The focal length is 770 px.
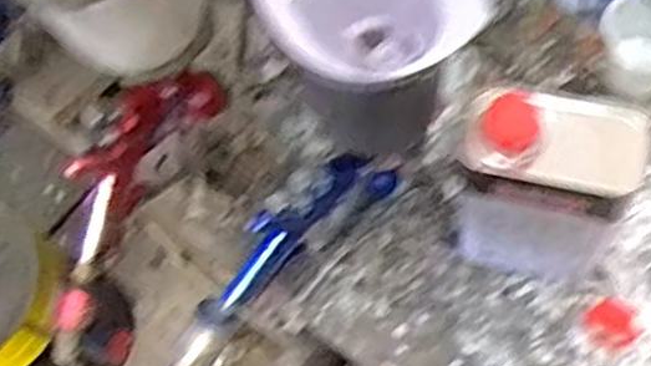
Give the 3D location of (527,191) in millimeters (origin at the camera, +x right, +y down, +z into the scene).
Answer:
(131, 5, 489)

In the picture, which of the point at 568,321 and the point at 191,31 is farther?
the point at 568,321

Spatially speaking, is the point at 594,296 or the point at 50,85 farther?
the point at 50,85

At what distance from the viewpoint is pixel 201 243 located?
0.70m

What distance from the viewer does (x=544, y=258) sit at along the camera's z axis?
0.60m

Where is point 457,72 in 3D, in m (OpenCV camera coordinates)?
(0.122, -0.101, 0.701)

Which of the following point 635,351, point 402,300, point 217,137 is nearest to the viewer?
point 635,351

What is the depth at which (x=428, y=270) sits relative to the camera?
630 mm

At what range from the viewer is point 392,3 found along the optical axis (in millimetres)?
492

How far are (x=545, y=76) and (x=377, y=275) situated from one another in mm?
246

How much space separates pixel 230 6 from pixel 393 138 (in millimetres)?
175

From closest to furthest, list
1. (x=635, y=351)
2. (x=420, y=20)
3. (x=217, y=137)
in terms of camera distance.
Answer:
1. (x=420, y=20)
2. (x=635, y=351)
3. (x=217, y=137)

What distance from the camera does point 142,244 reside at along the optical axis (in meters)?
1.43

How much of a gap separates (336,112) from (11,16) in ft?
1.04

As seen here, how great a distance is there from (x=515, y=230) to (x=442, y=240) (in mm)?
114

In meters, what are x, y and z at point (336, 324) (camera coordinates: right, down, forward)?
(0.011, 0.115, 0.635)

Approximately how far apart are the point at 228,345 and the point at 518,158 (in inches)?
41.39

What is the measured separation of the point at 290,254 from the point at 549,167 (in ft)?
0.78

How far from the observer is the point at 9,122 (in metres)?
0.72

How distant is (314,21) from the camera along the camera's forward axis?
1.567ft

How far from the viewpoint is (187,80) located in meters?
0.59

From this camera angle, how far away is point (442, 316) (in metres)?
0.62

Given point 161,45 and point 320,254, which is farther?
point 320,254
